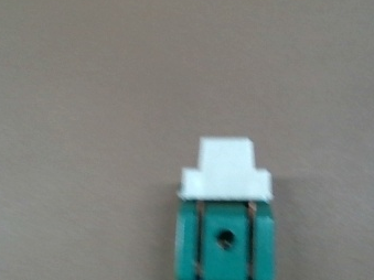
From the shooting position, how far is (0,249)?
22.7cm

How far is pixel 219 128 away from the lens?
245mm

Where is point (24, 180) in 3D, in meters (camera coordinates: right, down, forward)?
(-0.091, 0.023, 0.239)

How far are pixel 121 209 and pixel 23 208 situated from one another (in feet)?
0.18

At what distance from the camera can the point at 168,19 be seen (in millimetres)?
269

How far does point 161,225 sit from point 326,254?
88mm

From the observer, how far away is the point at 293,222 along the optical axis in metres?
0.23

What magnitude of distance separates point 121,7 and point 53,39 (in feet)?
0.15

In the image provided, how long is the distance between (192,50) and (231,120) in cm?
5.1

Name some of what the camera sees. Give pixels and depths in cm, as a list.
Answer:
- white lever (226, 172): 18.6 cm

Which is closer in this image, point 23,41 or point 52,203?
point 52,203

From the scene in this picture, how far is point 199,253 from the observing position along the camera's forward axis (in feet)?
0.60

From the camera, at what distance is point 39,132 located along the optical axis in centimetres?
24.8

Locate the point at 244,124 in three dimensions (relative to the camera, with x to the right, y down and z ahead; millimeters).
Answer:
(33, -9, 245)

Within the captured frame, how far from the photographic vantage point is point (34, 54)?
26.4cm

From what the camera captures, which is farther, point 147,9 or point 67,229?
point 147,9

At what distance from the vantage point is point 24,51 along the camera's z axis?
265 millimetres

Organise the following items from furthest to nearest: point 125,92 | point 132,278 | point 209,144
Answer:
point 125,92, point 132,278, point 209,144
